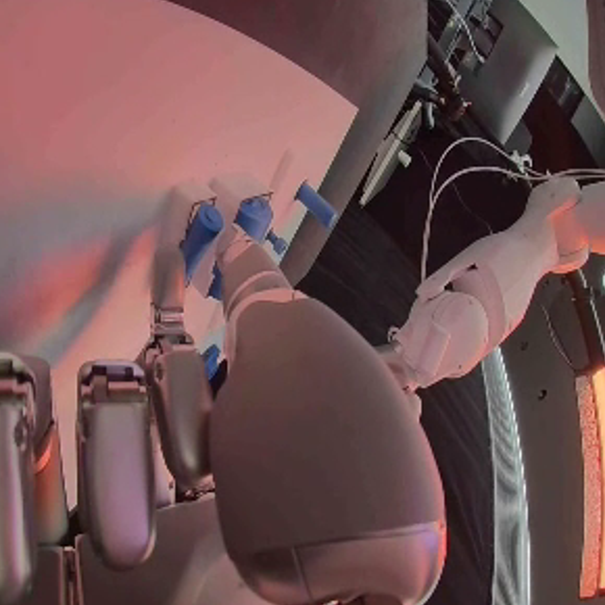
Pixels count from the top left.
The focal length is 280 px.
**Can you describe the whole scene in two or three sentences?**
A robot hand with smooth grey fingers reaches over a pale surface where several blue pieces, some of them cylindrical, are grouped near its fingertips. A pale robot arm extends in from the right, with thin white cables looping above it. The background on that side is dark and cluttered, with what looks like a laptop near the top.

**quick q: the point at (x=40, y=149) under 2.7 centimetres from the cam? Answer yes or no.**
No

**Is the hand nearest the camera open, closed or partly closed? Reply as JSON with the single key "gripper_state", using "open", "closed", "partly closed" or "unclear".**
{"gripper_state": "partly closed"}

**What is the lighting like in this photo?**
The scene has a strong pinkish-red tint, with a bright orange glow at the right edge.

